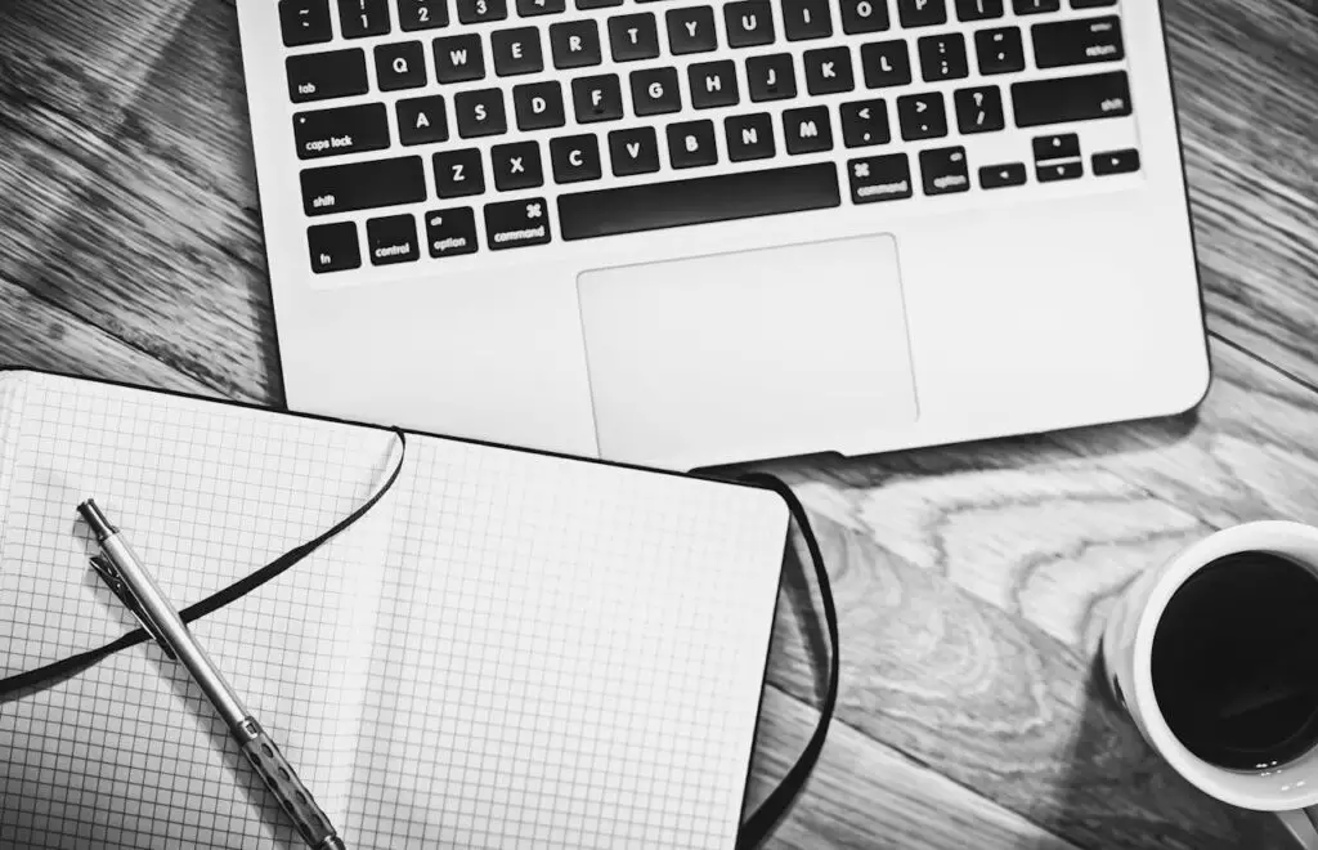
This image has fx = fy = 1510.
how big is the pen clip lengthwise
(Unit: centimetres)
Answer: It comes to about 4.0 cm.
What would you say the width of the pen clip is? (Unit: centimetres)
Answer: Approximately 0.4 cm.
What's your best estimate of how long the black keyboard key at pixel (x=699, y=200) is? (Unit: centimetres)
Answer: I'd guess 9.2 cm.
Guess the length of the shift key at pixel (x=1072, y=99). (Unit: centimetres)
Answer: I make the shift key at pixel (x=1072, y=99) about 3.9 cm.
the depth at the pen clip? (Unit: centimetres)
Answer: Somewhere near 45.8 cm.
